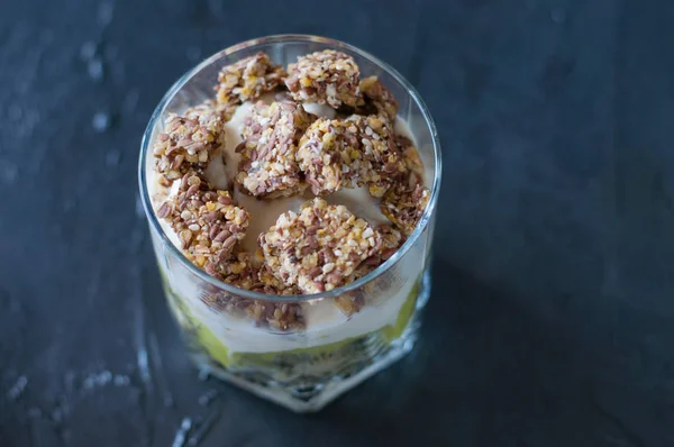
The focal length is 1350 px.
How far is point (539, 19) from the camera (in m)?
0.514
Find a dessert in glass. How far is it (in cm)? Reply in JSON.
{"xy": [291, 213], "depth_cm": 37.1}
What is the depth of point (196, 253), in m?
0.371
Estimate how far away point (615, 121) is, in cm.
49.6
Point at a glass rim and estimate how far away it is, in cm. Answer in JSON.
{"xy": [300, 297], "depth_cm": 36.2}
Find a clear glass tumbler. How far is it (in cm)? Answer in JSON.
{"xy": [324, 328], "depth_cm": 37.8}
